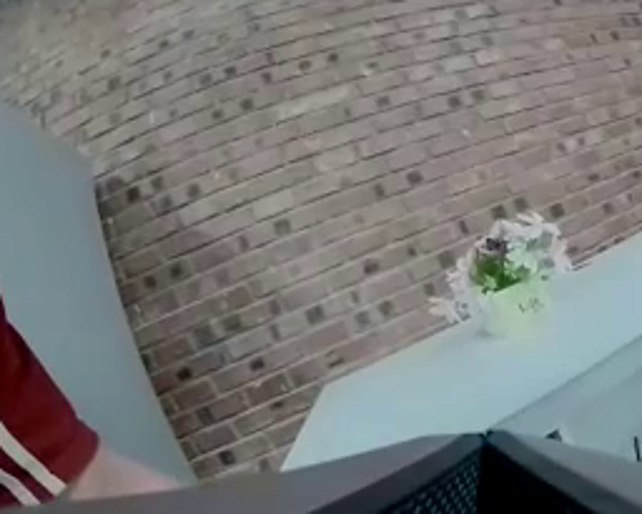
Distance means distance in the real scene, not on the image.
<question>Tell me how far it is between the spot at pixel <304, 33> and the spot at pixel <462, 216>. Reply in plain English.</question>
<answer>About 27 inches, straight-line.</answer>
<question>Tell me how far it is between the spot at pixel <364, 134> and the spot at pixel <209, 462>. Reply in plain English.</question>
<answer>About 36 inches, straight-line.</answer>
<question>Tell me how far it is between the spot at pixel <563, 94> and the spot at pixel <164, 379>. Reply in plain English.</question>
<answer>About 54 inches, straight-line.</answer>
